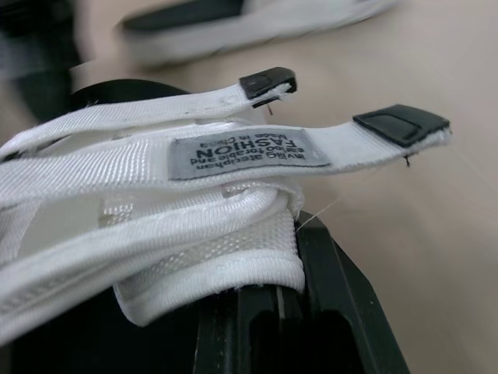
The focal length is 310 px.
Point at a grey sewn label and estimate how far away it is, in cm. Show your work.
Position in the image: (247, 155)
Endpoints: (168, 159), (313, 144)
Apparent span = sqrt((313 - 168)^2 + (159 - 144)^2) = 146 px
Actual span: about 3.6 cm
Depth = focal length * actual span / apparent span = 310 * 3.6 / 146 = 7.6 cm
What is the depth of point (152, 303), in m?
0.06
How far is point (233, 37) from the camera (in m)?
0.27
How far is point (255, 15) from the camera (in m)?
0.26
